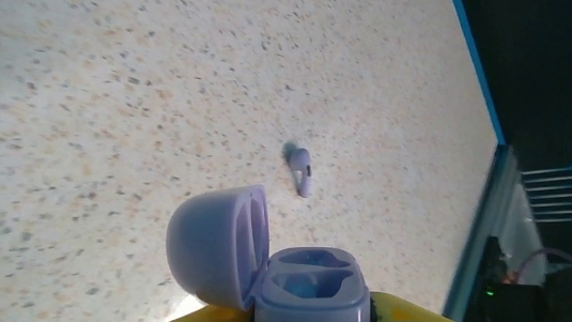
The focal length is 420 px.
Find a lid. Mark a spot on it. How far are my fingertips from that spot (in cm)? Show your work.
Where the fingertips would meet: pixel (313, 318), depth ≈ 9.3 cm
Lid: pixel (218, 234), depth ≈ 7.3 cm
Ahead = object depth − fingertip depth = 7.3 − 9.3 = -2.0 cm
Right of the fingertips ≈ -1.7 cm
Down from the fingertips ≈ -2.2 cm
Total distance = √(ahead² + right² + down²) = √((-2.0)² + (-1.7)² + (-2.2)²) = 3.4 cm
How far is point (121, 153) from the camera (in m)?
0.19
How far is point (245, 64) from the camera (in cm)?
25.9
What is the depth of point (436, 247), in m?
0.44
